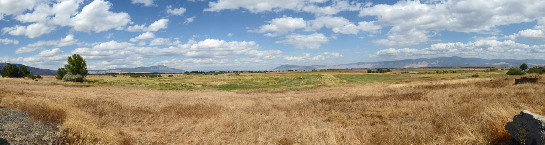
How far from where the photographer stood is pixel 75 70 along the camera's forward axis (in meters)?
63.0

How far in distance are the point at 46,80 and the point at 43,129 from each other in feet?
263

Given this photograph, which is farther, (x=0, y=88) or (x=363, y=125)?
(x=0, y=88)

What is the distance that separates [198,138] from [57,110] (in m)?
5.68

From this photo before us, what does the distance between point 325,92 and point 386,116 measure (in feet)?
61.0

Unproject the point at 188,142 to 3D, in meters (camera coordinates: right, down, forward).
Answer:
(-2.35, 1.99, 6.45)

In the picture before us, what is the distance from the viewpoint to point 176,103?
14.7m

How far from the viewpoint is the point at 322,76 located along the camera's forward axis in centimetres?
7982

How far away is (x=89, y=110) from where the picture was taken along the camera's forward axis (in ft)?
32.1

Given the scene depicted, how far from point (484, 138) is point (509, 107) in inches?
122

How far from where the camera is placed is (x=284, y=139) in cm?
645

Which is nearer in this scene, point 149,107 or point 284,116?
point 284,116

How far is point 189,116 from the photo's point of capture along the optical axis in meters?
9.61

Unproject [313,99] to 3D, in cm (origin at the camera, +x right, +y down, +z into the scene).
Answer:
(304, 204, 1690)

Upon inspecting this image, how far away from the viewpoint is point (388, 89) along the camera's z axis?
2490 centimetres

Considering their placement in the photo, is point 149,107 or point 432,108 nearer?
point 432,108

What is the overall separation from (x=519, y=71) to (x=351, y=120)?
85.1m

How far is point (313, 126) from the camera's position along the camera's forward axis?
25.2 feet

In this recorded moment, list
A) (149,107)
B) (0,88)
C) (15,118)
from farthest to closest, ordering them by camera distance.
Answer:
1. (0,88)
2. (149,107)
3. (15,118)

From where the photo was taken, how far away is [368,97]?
56.2ft

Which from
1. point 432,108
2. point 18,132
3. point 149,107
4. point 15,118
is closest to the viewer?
point 18,132

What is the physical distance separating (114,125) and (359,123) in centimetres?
872

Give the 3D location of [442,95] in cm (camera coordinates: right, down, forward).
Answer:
(1094, 148, 1460)
